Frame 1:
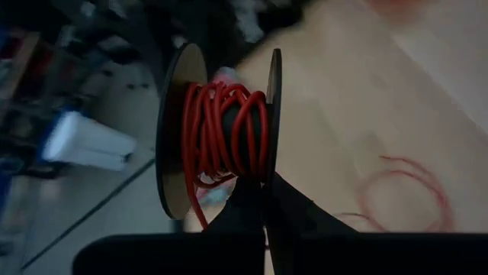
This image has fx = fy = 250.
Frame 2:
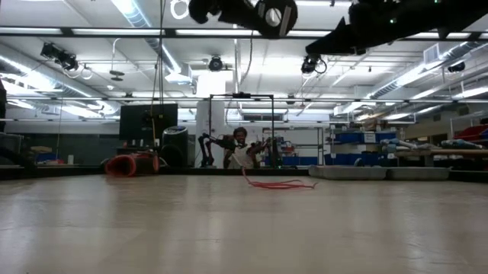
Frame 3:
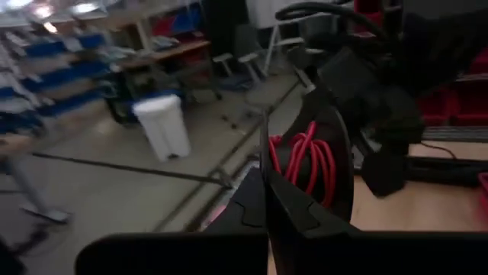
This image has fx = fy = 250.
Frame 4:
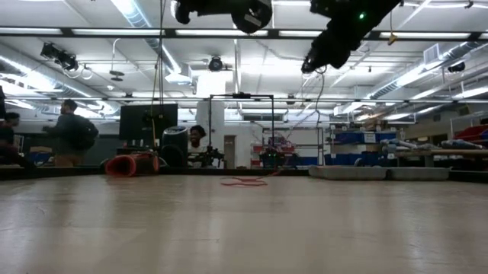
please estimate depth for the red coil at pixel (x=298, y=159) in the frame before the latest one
~13.0 centimeters

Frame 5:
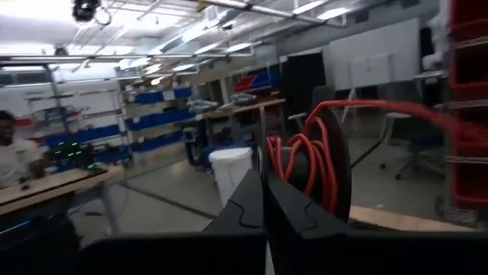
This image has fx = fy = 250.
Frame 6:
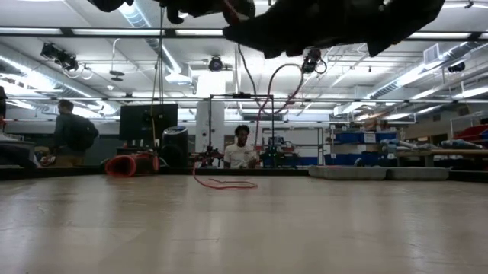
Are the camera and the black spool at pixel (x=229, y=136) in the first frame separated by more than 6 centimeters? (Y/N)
Y

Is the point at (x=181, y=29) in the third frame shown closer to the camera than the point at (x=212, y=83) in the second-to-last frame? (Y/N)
Y

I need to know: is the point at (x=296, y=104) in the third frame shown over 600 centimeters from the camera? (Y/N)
N

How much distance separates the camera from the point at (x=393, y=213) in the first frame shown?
~28.2 centimeters

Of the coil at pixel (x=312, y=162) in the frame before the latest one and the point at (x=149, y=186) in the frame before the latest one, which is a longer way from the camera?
the point at (x=149, y=186) in the frame before the latest one

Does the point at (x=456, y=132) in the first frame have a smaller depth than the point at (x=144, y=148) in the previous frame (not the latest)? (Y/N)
Y

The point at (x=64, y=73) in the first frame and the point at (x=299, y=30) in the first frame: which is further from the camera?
the point at (x=64, y=73) in the first frame

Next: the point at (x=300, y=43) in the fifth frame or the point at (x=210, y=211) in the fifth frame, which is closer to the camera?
the point at (x=210, y=211) in the fifth frame

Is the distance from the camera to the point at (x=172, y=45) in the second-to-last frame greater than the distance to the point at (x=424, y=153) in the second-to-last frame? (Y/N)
Y

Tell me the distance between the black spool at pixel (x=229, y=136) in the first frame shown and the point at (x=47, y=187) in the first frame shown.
~507.0 centimeters

